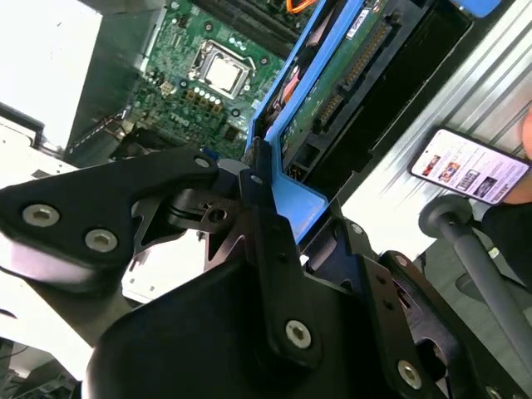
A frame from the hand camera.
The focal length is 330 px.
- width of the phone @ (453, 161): 0.08 m
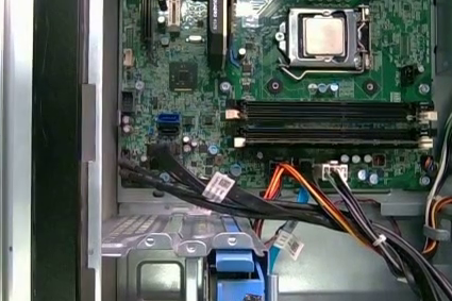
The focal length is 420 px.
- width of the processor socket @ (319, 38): 0.05 m
